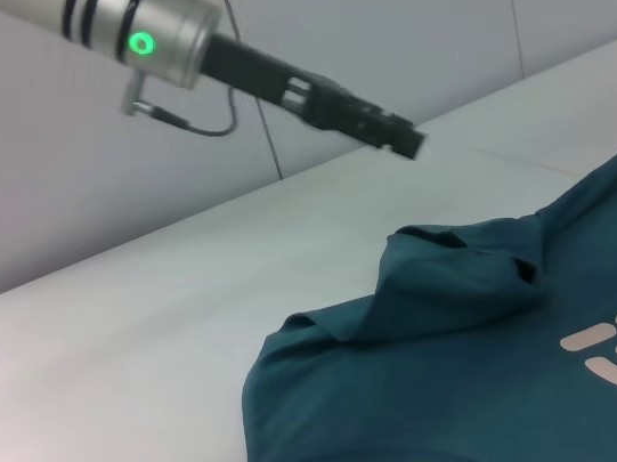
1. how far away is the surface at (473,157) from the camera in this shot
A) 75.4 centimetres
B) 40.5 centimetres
A) 75.4 centimetres
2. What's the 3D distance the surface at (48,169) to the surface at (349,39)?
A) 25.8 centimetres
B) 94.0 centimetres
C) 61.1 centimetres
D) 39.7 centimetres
D) 39.7 centimetres
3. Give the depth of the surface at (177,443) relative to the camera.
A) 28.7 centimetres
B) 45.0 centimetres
B) 45.0 centimetres
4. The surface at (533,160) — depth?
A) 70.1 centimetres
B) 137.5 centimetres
A) 70.1 centimetres
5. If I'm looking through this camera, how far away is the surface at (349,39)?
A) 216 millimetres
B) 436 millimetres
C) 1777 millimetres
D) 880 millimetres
D) 880 millimetres
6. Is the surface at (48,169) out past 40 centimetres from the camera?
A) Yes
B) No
A) Yes
